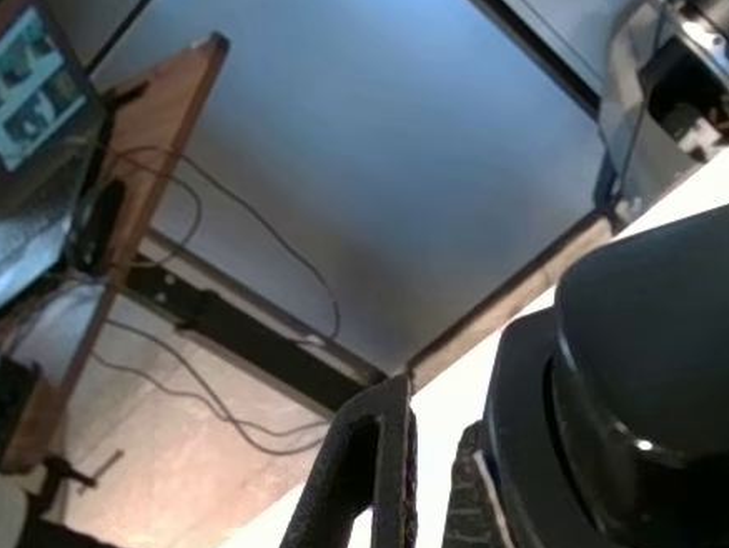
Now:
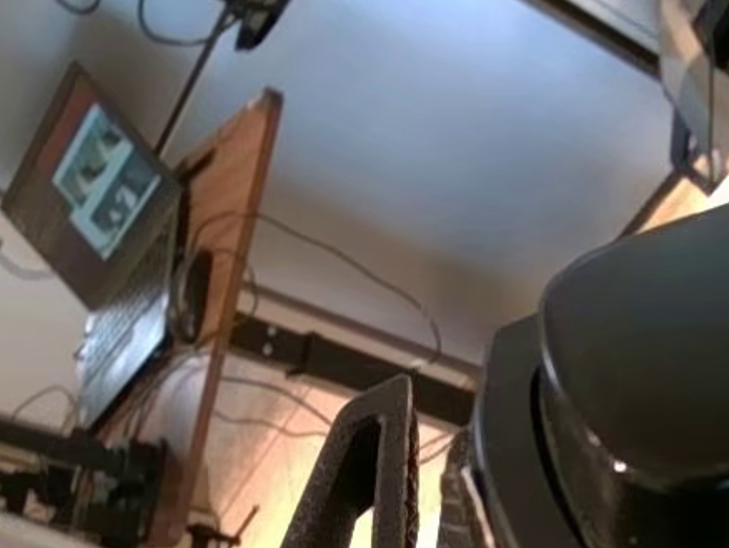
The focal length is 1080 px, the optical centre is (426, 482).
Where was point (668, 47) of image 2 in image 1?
[611, 91]
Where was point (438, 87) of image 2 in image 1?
[384, 76]
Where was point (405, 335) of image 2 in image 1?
[298, 313]
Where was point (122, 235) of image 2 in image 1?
[33, 149]
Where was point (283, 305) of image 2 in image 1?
[183, 259]
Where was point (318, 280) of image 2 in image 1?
[226, 241]
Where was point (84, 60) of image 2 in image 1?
out of view
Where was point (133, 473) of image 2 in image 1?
out of view
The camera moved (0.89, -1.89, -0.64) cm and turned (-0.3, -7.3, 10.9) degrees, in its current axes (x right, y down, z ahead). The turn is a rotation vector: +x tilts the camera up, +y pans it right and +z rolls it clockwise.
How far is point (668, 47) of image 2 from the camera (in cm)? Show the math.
Match in image 1: (611, 91)
Lens distortion: small
Corrected for the turn = (611, 91) rotated by (0.3, 7.3, -10.9) degrees = (675, 32)
Disparity in y = 32 - 47 = -15 px
Pixels from centre = 32 - 482 = -450 px
Depth = (focal length * move down - pixels from centre * move ahead) / disparity = (1080 * (-1.89) - (-450) * (-0.64)) / (-15) = (-2041.2 - 288) / (-15) = -2329.2 / (-15) = 155.3 cm
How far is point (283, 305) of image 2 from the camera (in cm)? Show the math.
Match in image 1: (183, 259)
Lens distortion: small
Corrected for the turn = (183, 259) rotated by (0.3, 7.3, -10.9) degrees = (286, 294)
Disparity in y = 294 - 305 = -11 px
Pixels from centre = 294 - 482 = -188 px
Depth = (focal length * move down - pixels from centre * move ahead) / disparity = (1080 * (-1.89) - (-188) * (-0.64)) / (-11) = (-2041.2 - 120.32) / (-11) = -2161.52 / (-11) = 196.5 cm
